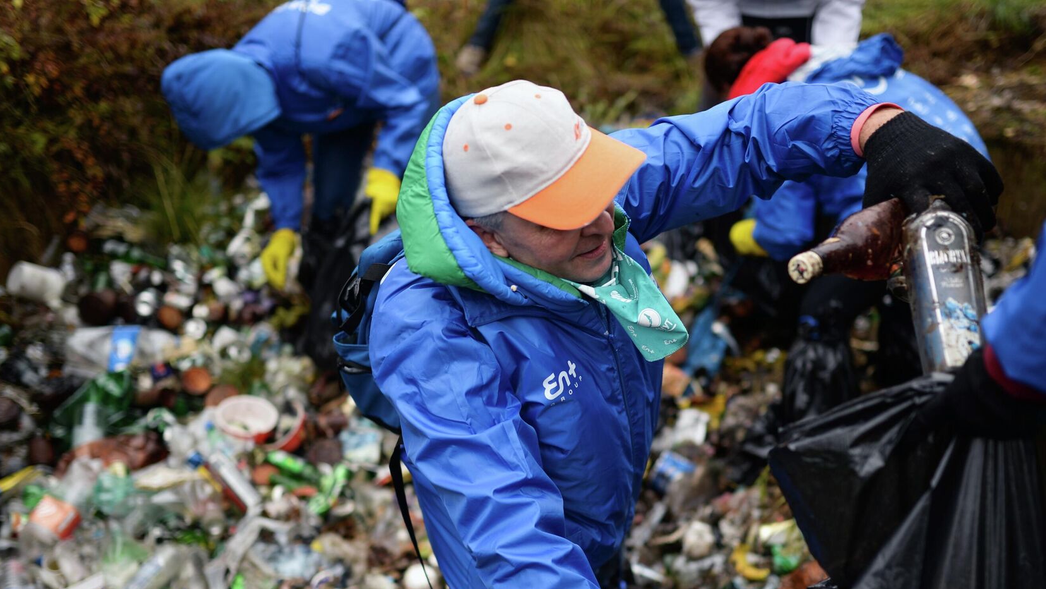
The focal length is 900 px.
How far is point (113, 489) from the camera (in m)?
3.744
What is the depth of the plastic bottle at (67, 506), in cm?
366.8
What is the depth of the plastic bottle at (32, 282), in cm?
478.1
